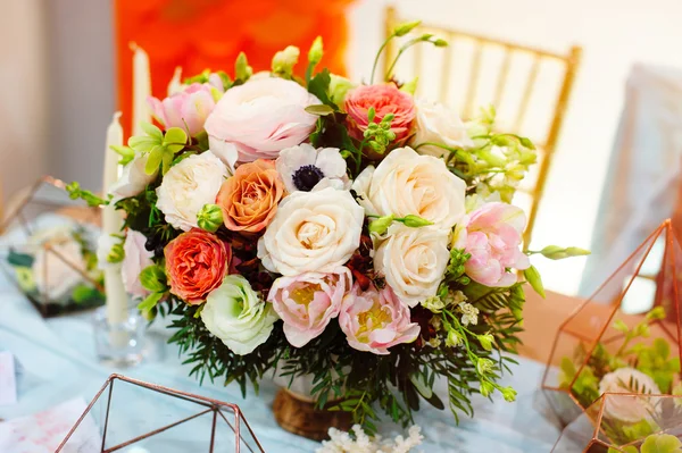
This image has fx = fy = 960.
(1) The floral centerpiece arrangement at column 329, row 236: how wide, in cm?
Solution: About 36.4 cm
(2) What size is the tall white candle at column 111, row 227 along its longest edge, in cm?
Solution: About 20.9 cm
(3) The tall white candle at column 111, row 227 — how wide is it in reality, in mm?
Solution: About 18 mm
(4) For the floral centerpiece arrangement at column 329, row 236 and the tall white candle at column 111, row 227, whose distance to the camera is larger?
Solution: The tall white candle
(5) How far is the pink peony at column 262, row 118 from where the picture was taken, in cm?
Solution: About 81.5 cm
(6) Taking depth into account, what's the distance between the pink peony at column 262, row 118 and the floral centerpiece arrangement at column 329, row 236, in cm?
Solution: About 12.2 cm
